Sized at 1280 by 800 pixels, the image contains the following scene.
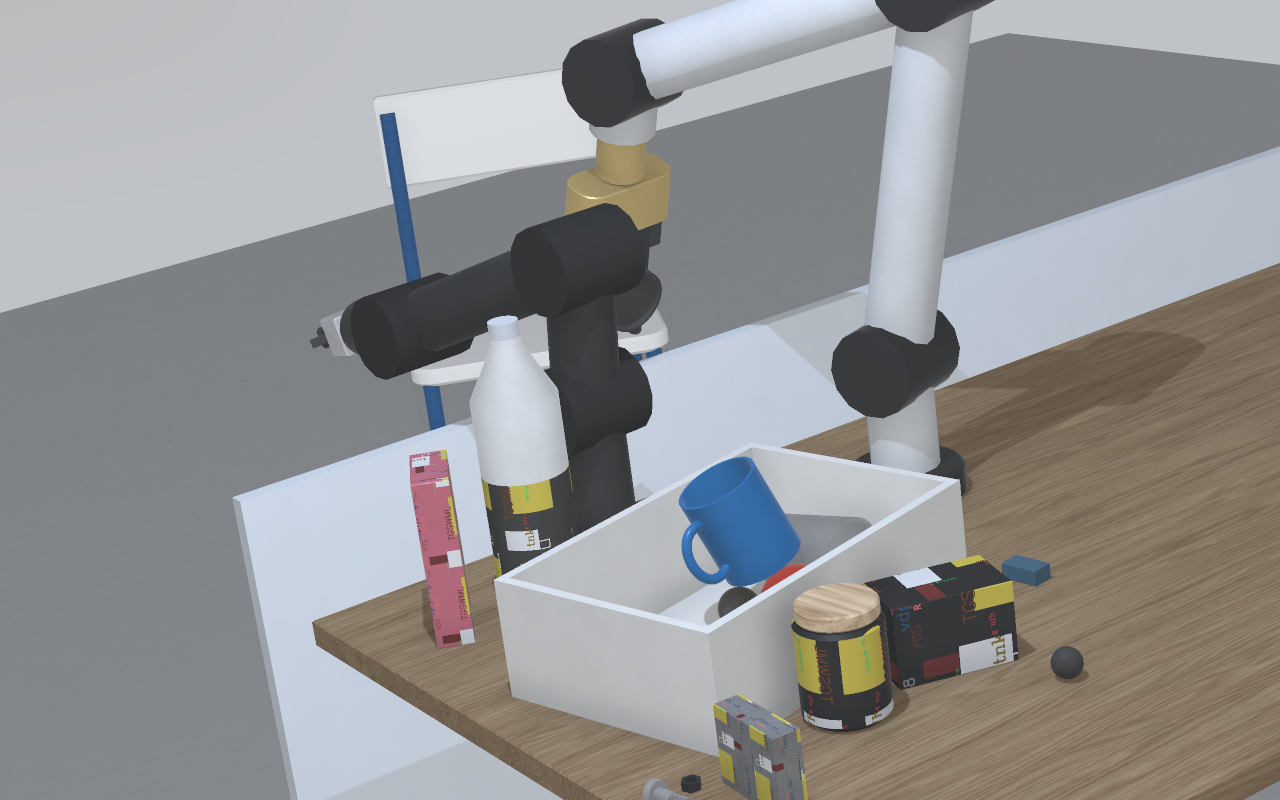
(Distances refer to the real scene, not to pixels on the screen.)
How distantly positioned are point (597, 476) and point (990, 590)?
49.8 centimetres

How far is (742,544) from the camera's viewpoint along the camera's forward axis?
225.8 centimetres

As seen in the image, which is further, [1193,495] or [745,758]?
[1193,495]

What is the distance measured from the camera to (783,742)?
1.963 m

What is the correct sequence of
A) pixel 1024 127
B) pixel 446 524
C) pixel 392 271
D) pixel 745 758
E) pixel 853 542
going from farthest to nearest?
1. pixel 1024 127
2. pixel 392 271
3. pixel 446 524
4. pixel 853 542
5. pixel 745 758

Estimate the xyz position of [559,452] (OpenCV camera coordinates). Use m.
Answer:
(-0.079, 0.052, 2.364)

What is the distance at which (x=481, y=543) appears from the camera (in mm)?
2725

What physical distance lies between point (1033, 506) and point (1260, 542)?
256 mm

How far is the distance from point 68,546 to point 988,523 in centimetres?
270.1

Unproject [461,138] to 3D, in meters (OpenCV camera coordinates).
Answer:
(-0.319, -0.467, 4.307)

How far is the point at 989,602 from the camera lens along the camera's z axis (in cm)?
217.8

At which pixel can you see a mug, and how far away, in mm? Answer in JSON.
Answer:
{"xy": [736, 524], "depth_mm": 2250}

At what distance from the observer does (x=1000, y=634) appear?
86.24 inches

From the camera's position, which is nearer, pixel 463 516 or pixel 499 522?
pixel 499 522

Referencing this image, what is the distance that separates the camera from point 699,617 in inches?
93.49

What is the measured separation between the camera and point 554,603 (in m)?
2.180

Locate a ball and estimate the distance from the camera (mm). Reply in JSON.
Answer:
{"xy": [1067, 662], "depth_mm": 2140}

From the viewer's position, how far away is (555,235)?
239.7 cm

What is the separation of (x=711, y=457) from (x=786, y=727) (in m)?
0.937
